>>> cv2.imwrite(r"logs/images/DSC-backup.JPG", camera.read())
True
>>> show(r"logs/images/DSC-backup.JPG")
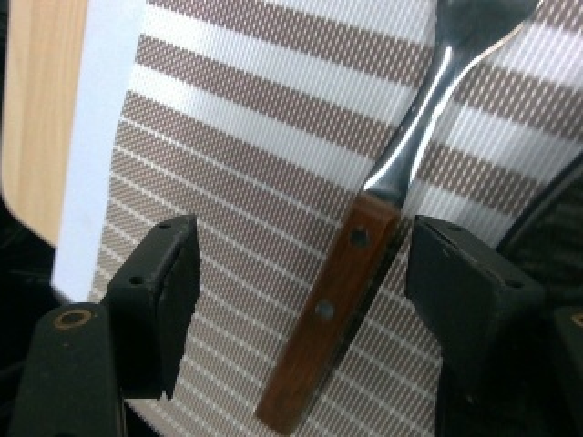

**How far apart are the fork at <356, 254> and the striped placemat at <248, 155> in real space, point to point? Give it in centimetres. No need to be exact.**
6 cm.

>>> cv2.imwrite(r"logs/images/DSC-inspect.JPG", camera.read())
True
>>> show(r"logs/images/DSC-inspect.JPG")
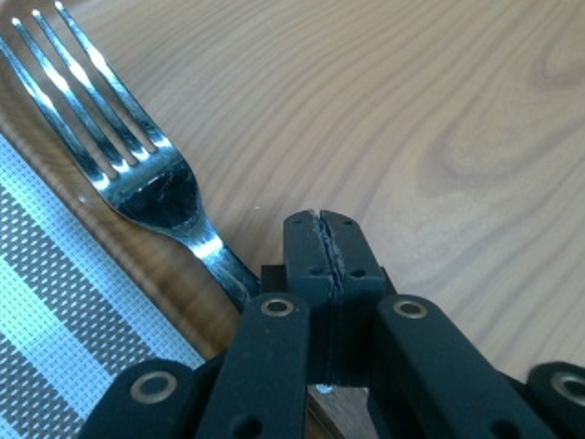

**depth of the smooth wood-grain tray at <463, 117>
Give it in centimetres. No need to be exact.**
15 cm.

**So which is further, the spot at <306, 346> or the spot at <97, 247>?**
The spot at <97, 247>.

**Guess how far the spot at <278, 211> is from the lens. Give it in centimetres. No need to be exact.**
12 cm.

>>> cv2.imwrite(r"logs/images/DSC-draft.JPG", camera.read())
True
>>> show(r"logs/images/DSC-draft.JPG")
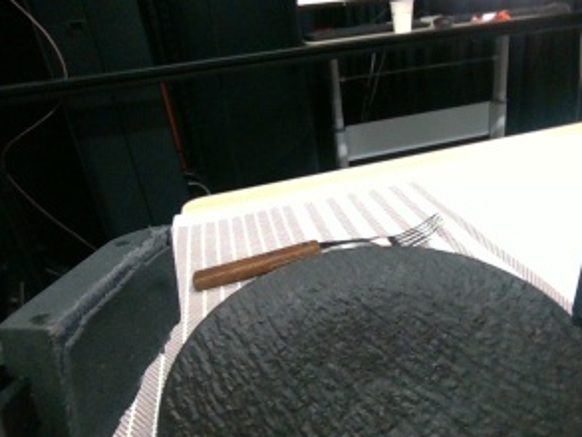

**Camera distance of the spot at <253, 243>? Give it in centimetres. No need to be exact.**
39 cm.

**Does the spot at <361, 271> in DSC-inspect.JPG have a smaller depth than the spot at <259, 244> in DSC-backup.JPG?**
Yes.

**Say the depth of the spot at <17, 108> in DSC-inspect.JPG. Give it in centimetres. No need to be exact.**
10 cm.

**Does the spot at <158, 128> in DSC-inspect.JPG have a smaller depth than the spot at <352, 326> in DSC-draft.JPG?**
Yes.

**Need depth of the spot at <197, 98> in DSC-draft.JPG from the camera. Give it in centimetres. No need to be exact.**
162 cm.

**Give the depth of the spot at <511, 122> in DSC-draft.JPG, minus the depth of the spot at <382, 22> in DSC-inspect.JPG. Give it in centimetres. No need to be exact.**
164 cm.

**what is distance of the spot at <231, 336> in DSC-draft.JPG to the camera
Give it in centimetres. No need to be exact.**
25 cm.

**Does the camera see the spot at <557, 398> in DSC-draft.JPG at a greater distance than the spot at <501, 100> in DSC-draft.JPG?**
No.

